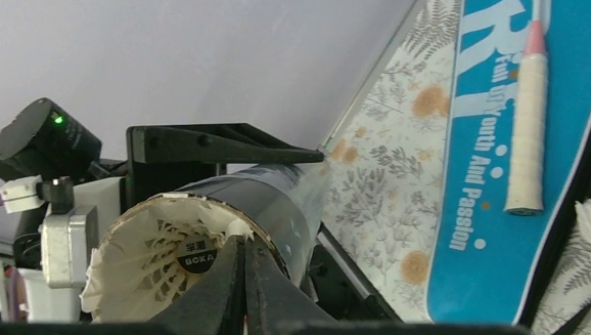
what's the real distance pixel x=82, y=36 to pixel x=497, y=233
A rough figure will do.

23 inches.

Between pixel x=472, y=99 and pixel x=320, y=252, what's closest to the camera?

Pixel x=472, y=99.

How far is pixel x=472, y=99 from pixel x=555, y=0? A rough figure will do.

5 inches.

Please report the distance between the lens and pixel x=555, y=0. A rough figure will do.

20 inches.

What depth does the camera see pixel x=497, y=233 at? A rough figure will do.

18 inches.

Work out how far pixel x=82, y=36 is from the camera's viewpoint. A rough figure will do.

24 inches.

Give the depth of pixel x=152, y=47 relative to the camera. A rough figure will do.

26 inches.

